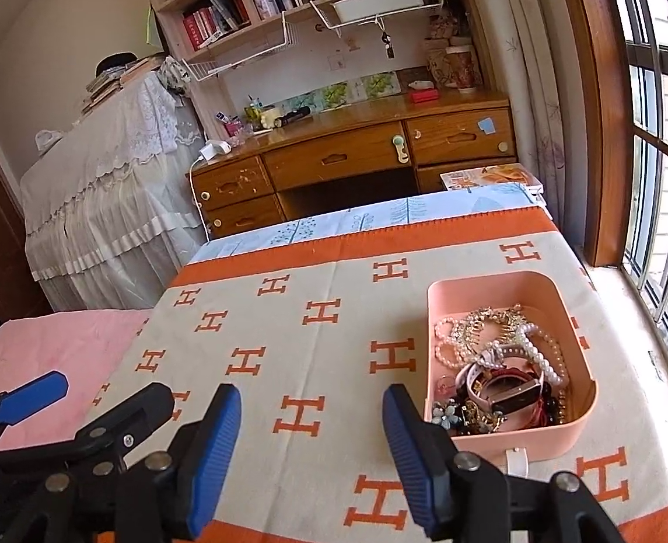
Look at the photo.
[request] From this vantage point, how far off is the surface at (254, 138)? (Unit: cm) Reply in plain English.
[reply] Measured from the camera, the surface at (254, 138) is 137.9 centimeters away.
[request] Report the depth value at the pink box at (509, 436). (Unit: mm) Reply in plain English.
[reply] From where the picture was taken, the pink box at (509, 436) is about 194 millimeters away.
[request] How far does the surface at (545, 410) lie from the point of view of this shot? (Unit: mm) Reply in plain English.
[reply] Relative to the camera, the surface at (545, 410) sits at a depth of 224 millimeters.
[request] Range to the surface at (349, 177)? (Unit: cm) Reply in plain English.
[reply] The surface at (349, 177) appears at a camera distance of 122.8 centimeters.
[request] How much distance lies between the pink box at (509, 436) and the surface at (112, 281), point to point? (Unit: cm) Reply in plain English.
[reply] Straight-line distance, the pink box at (509, 436) to the surface at (112, 281): 183.8 centimeters.
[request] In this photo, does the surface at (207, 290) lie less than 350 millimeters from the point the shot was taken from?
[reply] No
